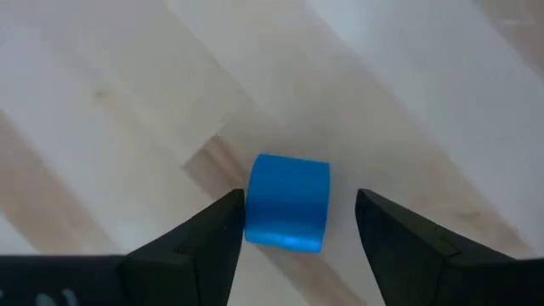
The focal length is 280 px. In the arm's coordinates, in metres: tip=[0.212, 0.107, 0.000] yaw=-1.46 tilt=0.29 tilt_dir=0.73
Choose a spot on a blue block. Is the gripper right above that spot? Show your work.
Blue block: at (287, 202)
Where the gripper would land: (301, 202)
Offset right in the picture ≈ -0.004 m
Offset up in the picture ≈ 0.003 m
Picture right, in the arm's axes = (cos(yaw), sin(yaw)) = (cos(-1.46), sin(-1.46)) = (0.111, -0.994)
Picture up, in the arm's axes = (-sin(yaw), cos(yaw)) = (0.994, 0.111)
Move = offset right × picture right + offset up × picture up = -0.004 × (0.111, -0.994) + 0.003 × (0.994, 0.111) = (0.003, 0.004) m
Target = tip + move = (0.212, 0.107) + (0.003, 0.004) = (0.215, 0.111) m
Length of the move = √(0.003² + 0.004²) = 0.005 m
Lined up (within 0.02 m)? 0.005 < 0.02, so yes
